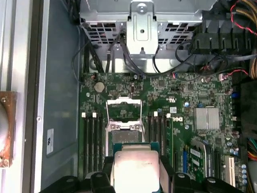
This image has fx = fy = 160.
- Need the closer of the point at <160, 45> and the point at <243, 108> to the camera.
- the point at <243, 108>
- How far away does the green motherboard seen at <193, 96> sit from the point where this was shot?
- 0.319 meters
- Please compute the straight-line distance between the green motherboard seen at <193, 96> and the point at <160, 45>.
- 0.125 meters
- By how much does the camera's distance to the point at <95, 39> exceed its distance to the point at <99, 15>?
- 0.062 meters
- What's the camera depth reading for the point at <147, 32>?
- 0.246 meters
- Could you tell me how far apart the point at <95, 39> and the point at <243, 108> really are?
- 0.301 meters
